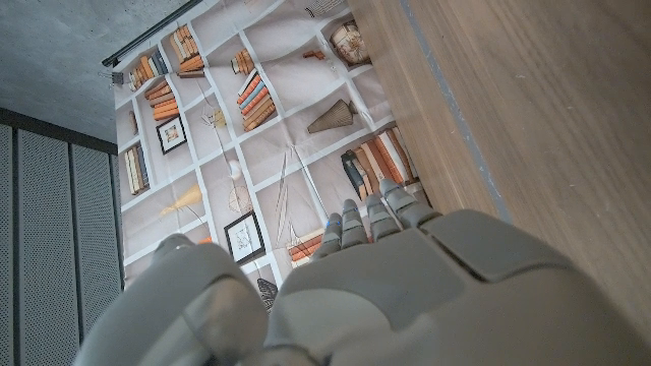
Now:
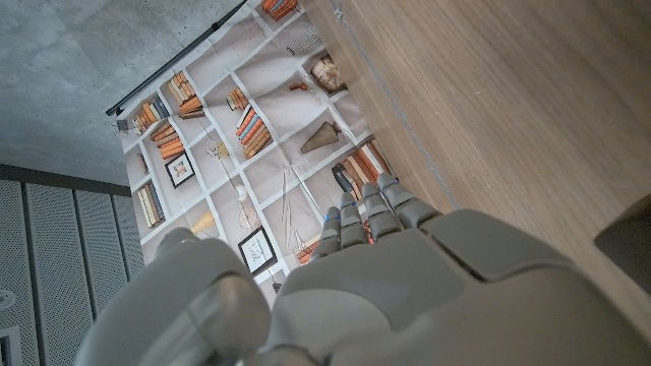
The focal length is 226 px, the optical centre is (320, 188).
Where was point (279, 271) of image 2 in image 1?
[266, 266]
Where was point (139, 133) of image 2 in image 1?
[134, 89]
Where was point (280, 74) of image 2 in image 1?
[294, 38]
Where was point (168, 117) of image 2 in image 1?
[166, 74]
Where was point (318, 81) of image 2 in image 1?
[338, 51]
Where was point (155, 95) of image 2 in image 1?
[155, 48]
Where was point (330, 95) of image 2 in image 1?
[349, 68]
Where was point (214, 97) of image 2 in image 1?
[218, 57]
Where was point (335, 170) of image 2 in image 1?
[344, 158]
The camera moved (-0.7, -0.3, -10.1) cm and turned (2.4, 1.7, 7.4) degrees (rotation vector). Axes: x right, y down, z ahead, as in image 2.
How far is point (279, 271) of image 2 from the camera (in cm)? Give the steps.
Same point in image 1: (266, 266)
Lens distortion: small, but non-square pixels can throw off triangulation
Depth ≈ 64.5 cm
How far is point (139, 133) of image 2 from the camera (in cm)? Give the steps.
Same point in image 1: (134, 89)
Lens distortion: small, but non-square pixels can throw off triangulation
Depth ≈ 92.5 cm
